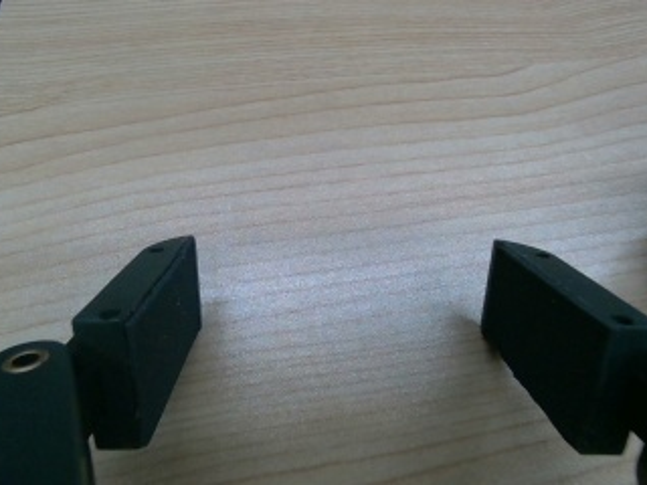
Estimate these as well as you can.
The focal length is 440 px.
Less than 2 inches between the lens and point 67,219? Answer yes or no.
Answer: no
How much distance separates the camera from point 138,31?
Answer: 158 millimetres
